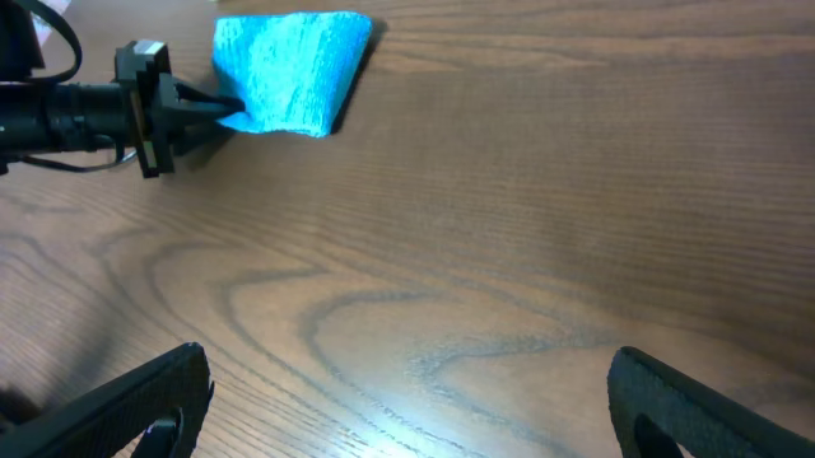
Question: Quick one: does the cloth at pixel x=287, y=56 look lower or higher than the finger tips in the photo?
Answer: Higher

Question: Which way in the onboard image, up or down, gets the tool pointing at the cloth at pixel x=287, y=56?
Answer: Up

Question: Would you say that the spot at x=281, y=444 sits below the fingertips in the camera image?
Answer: Yes

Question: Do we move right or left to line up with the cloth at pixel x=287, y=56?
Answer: Left

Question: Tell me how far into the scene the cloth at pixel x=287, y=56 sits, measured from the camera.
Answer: 0.366m

